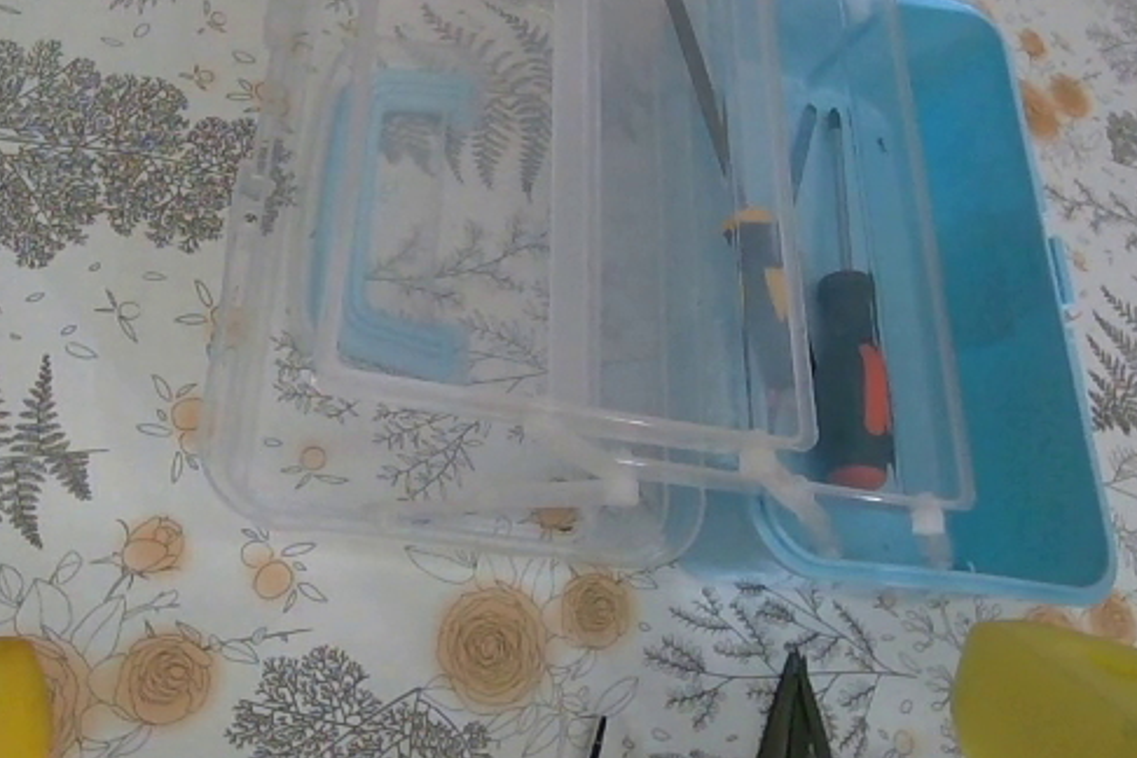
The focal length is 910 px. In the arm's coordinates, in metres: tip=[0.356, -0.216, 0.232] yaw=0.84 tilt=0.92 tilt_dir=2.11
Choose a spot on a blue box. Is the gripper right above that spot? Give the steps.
Blue box: at (1002, 249)
Where the gripper would land: (250, 721)
Error right in the picture ≈ 0.293 m
Error up in the picture ≈ 0.184 m
Picture right, in the arm's axes = (cos(yaw), sin(yaw)) = (cos(0.84), sin(0.84)) = (0.667, 0.745)
Picture up, in the arm's axes = (-sin(yaw), cos(yaw)) = (-0.745, 0.667)
Move = error right × picture right + error up × picture up = 0.293 × (0.667, 0.745) + 0.184 × (-0.745, 0.667) = (0.058, 0.341) m
New position = tip + move = (0.356, -0.216) + (0.058, 0.341) = (0.414, 0.125) m
Length of the move = √(0.058² + 0.341²) = 0.346 m
Lined up (within 0.02 m)? 0.346 ≥ 0.02, so no
